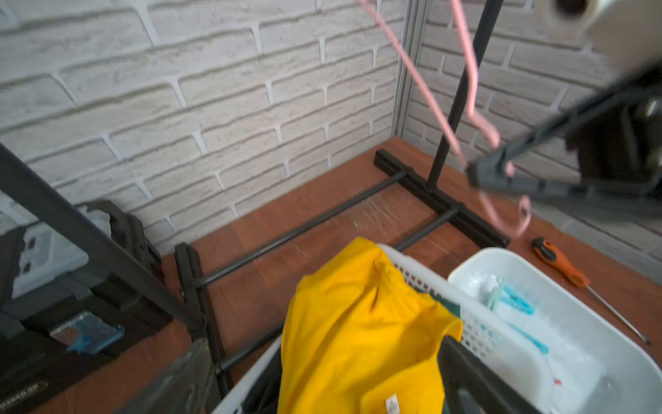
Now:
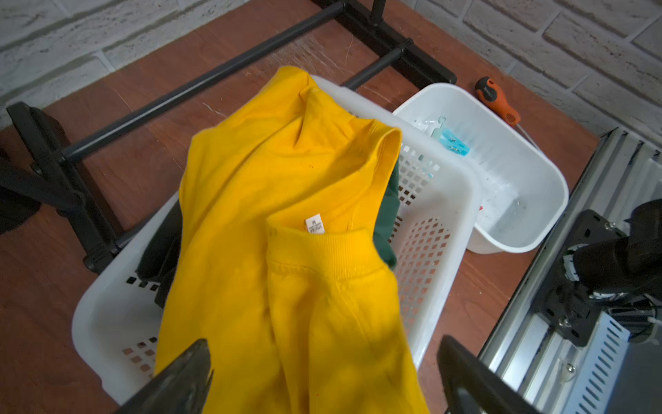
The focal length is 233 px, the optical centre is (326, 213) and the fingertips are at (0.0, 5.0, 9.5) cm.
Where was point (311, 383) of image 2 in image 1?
out of view
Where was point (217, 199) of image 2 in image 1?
[317, 365]
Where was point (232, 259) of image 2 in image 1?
out of view
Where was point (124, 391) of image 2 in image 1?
out of view
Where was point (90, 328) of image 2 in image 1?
out of view
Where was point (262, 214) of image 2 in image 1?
[351, 388]
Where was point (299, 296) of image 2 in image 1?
out of view
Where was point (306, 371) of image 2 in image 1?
out of view
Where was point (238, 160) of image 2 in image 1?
[329, 325]
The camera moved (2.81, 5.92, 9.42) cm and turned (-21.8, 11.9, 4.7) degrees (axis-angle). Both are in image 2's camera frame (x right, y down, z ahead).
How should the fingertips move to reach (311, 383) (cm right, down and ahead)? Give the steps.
Match in image 1: out of view, so can't triangulate
Depth: about 11.4 cm
Right of the camera: about -0.7 cm
Down from the camera: about 7.8 cm
From the fingertips = (right, down, depth) - fingertips = (-0.7, 7.8, 11.4) - (0.0, 5.0, 9.5) = (-0.7, 2.8, 1.9) cm
If I closed now, would that point be between the fingertips? no
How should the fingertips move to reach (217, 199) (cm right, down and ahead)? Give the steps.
Match in image 1: (317, 365)
Lens distortion: small, but non-square pixels can throw off triangulation
Depth: about 18.7 cm
Right of the camera = (x - centre x) * depth / focal length = (217 - 326) * 18.7 / 233 = -8.7 cm
Down from the camera = (y - centre y) * depth / focal length = (199 - 213) * 18.7 / 233 = -1.1 cm
From the fingertips = (right, down, depth) - fingertips = (-8.7, -1.1, 18.7) - (0.0, 5.0, 9.5) = (-8.7, -6.1, 9.2) cm
If I closed now, would that point be between the fingertips? no
